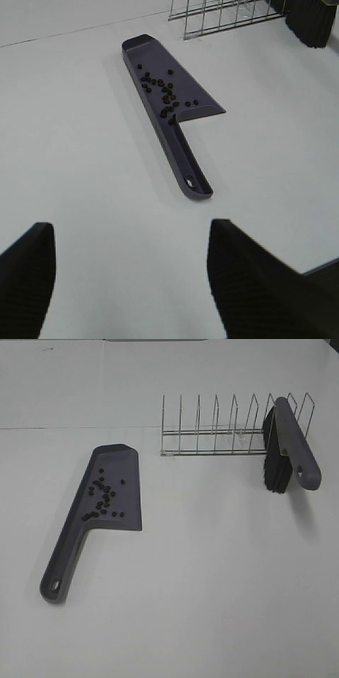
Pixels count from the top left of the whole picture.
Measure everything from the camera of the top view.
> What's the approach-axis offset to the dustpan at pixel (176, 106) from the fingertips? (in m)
Roughly 0.408 metres
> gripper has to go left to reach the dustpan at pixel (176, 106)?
No
